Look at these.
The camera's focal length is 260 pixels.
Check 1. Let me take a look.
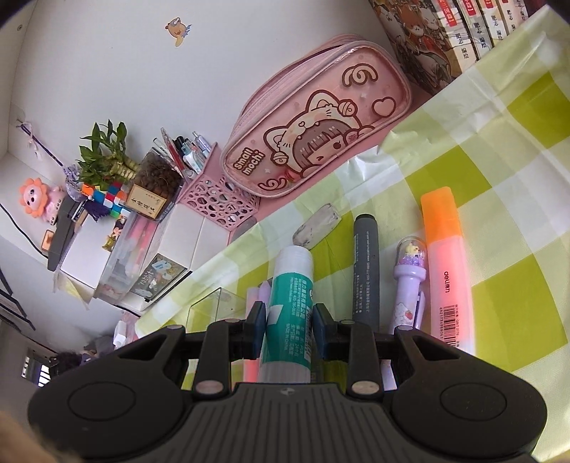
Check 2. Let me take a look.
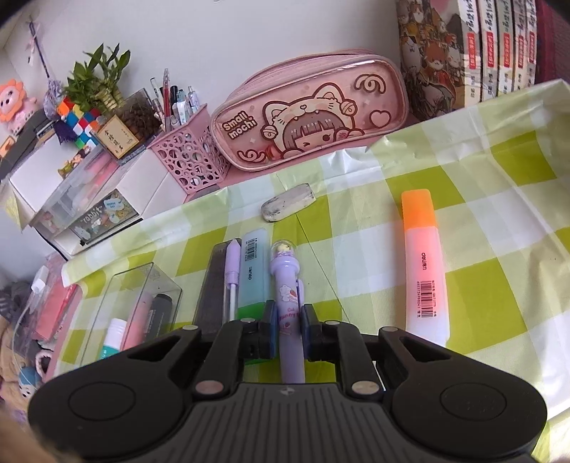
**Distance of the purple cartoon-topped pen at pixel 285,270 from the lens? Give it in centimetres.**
18

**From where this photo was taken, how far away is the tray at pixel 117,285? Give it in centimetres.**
30

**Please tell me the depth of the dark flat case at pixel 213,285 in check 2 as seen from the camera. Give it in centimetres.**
22

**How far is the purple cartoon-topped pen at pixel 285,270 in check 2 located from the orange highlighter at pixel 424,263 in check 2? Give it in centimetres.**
9

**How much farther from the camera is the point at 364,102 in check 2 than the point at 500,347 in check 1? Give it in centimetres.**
15

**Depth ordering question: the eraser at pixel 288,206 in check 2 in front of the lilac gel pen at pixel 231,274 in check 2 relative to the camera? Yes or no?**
no

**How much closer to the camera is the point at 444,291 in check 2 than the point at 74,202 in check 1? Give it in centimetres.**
23

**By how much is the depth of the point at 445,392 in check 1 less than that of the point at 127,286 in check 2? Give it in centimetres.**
24

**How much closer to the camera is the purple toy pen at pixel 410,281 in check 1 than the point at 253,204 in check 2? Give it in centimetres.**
13

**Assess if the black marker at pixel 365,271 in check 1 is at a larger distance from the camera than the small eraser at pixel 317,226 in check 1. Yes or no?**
no

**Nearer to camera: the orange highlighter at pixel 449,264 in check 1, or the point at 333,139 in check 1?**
orange highlighter at pixel 449,264 in check 1

